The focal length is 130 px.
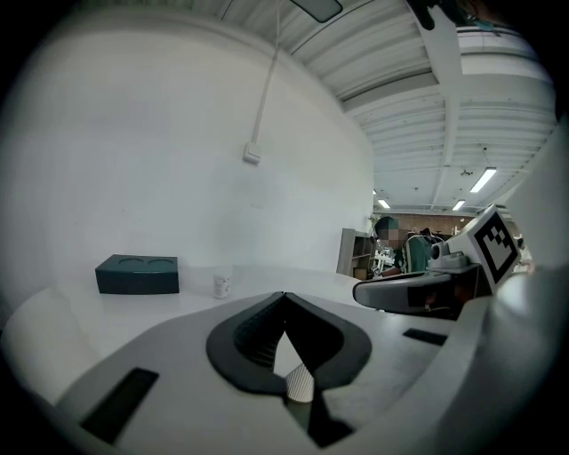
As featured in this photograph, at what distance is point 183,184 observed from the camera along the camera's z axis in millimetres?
454

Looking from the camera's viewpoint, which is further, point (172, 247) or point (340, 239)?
point (340, 239)

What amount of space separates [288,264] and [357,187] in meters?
1.24

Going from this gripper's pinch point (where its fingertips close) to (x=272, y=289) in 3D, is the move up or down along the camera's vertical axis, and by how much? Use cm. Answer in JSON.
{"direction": "down", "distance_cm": 17.2}

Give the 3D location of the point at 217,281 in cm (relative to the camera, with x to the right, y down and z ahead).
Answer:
(-18.5, 14.7, 33.5)

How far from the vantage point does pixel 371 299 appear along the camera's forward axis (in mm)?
114

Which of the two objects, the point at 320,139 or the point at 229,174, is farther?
the point at 320,139

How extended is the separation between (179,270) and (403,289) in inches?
25.27

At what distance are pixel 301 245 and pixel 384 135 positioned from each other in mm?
2277

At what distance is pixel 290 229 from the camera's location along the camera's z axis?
32.48 inches

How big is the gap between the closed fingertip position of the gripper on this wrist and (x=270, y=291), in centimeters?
38.4

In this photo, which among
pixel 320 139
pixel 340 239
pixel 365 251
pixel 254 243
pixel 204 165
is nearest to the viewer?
pixel 204 165

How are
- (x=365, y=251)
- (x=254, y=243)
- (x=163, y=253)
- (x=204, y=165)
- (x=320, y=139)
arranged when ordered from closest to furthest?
(x=163, y=253) < (x=204, y=165) < (x=254, y=243) < (x=320, y=139) < (x=365, y=251)

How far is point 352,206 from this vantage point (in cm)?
135.1

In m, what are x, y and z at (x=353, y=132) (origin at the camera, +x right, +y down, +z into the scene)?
(0.847, -1.172, 1.336)

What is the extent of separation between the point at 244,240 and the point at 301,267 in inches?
18.85

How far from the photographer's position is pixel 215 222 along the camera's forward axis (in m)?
0.55

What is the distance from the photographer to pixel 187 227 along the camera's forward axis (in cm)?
48.0

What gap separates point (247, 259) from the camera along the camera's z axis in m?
0.67

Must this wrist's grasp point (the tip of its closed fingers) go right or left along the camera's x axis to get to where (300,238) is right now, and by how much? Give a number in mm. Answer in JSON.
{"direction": "right", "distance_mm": 97}

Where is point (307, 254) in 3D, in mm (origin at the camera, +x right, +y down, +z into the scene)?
(164, 191, 943)

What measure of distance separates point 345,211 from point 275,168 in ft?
2.83

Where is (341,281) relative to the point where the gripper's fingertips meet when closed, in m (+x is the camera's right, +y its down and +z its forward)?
(0.280, 0.214, 0.507)

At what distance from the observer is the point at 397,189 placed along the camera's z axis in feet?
10.82

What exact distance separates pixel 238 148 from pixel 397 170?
3462mm

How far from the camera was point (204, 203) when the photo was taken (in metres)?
0.52

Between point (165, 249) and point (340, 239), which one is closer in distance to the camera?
point (165, 249)
